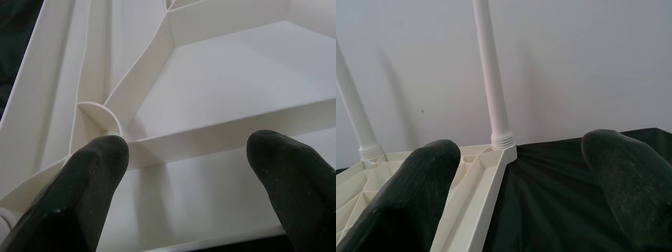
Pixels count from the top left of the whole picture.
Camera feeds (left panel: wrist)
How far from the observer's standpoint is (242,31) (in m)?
0.201

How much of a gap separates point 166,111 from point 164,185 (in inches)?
2.26

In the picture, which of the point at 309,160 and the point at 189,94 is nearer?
the point at 309,160

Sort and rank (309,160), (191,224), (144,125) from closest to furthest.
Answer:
1. (309,160)
2. (191,224)
3. (144,125)

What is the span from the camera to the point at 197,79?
177mm

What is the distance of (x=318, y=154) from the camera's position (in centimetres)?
7.1

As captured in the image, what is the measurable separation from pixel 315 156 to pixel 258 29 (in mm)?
168

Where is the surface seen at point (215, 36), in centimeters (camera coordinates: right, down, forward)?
(4.4, -8.5, 20.3)

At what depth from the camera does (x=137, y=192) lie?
128mm

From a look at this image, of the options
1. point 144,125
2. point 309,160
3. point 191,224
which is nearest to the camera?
point 309,160

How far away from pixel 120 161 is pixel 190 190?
5.0 centimetres

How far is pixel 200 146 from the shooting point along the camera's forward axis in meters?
0.125

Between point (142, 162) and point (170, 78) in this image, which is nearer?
point (142, 162)

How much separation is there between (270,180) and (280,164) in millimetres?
10

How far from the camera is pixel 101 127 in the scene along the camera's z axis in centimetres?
14.9

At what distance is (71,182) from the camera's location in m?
0.061

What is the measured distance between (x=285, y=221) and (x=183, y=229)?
0.177 feet

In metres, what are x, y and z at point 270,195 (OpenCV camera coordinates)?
(0.041, 0.028, 0.086)

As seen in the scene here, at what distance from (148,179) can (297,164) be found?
85 mm

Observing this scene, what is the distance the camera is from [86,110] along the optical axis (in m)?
0.140

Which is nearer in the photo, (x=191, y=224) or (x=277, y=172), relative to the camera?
(x=277, y=172)

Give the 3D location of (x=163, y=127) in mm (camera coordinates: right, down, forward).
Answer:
(-5, 1, 151)

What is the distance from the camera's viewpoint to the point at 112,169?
8.3cm
